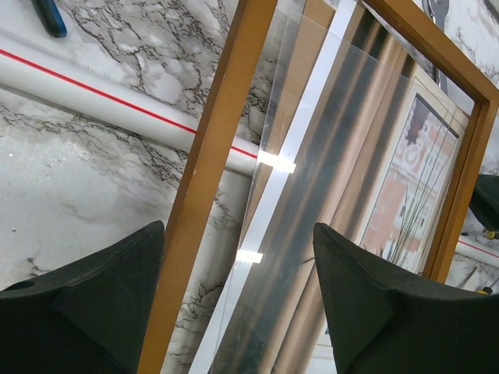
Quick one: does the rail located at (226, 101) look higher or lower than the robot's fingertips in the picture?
Higher.
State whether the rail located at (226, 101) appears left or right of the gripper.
Left.
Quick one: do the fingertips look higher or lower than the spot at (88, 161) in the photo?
Lower.
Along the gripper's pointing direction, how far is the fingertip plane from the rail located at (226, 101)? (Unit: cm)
9.3 cm.
